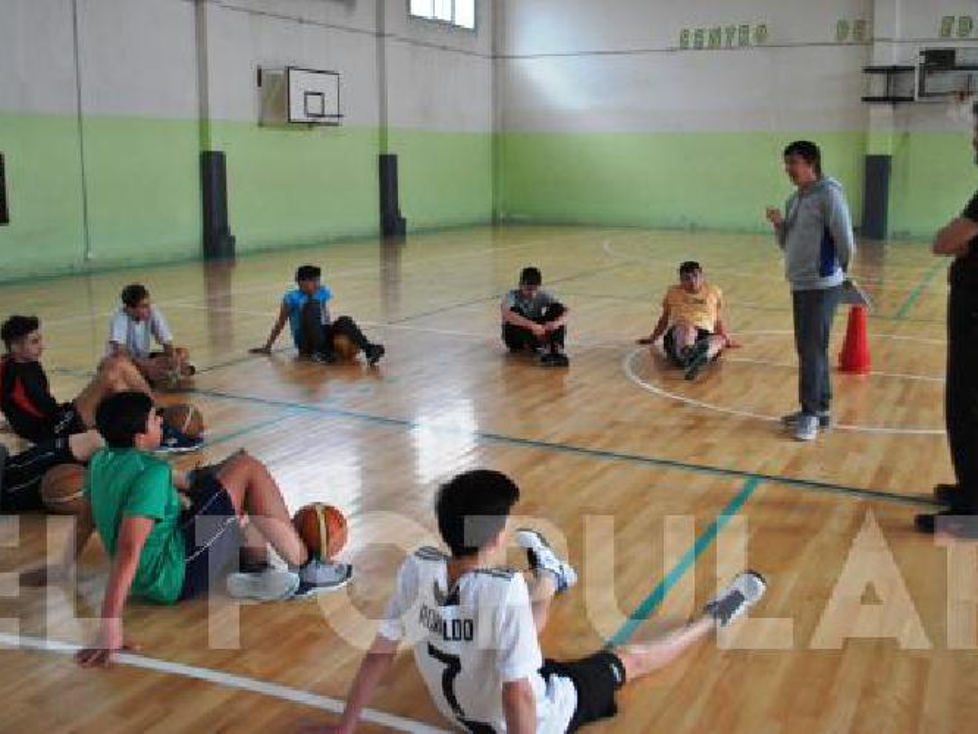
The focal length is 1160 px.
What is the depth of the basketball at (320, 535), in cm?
445.7
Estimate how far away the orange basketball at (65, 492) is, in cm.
505.9
